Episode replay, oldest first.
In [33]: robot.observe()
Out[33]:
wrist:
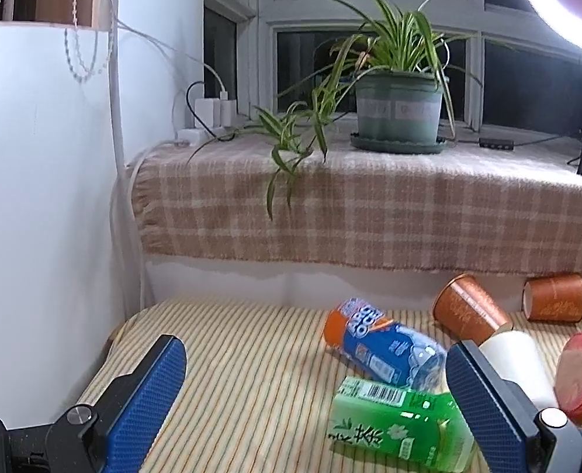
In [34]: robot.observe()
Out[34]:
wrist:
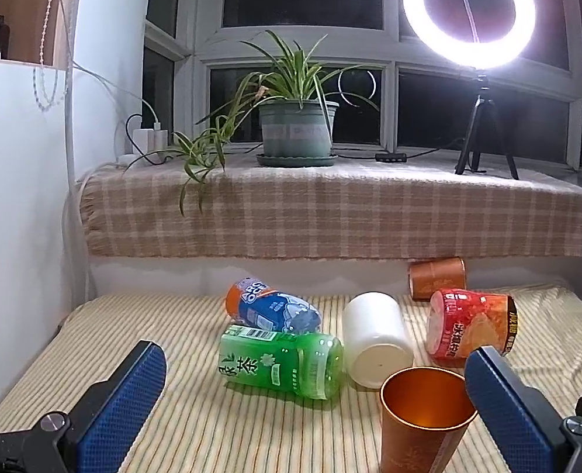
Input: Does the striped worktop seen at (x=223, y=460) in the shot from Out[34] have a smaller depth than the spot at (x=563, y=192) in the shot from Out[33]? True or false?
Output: true
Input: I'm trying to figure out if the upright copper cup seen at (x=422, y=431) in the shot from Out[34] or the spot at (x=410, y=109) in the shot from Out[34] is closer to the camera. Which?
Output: upright copper cup seen at (x=422, y=431) in the shot from Out[34]
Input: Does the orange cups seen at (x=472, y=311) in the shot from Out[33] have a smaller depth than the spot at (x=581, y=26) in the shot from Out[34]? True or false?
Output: true
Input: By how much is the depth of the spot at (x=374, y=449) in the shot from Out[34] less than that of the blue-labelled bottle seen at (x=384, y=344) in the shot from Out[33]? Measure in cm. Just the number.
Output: 4.3
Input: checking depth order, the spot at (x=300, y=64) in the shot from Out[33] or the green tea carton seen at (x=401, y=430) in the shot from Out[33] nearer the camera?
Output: green tea carton seen at (x=401, y=430) in the shot from Out[33]
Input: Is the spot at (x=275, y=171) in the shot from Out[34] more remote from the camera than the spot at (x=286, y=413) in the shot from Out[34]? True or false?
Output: true
